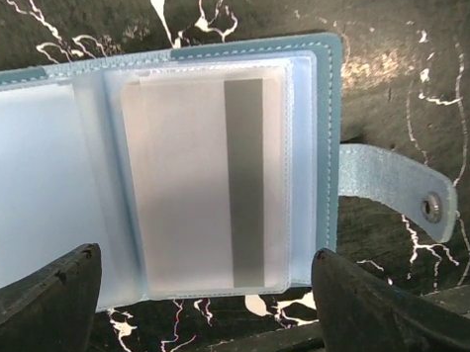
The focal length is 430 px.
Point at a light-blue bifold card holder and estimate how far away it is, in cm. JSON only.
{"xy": [164, 155], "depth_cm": 15.4}
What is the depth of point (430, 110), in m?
0.161
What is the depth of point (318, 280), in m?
0.142
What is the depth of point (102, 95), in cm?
14.4
